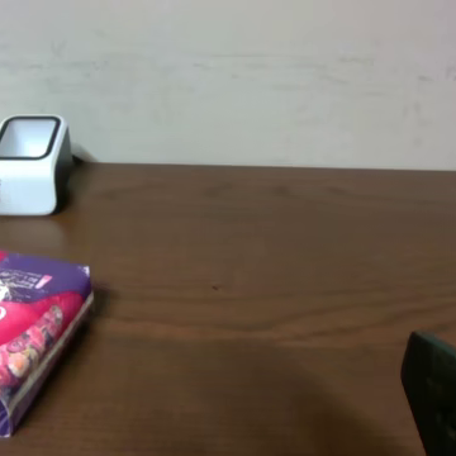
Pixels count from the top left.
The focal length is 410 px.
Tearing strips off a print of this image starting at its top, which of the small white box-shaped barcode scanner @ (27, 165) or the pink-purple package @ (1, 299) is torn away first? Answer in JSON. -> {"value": "the small white box-shaped barcode scanner"}
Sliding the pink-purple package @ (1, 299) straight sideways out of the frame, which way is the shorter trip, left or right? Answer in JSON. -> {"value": "left"}
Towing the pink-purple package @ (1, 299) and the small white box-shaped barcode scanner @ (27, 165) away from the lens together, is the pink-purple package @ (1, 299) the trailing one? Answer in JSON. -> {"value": "yes"}
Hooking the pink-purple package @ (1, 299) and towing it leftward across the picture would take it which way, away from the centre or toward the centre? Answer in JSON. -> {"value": "away from the centre"}
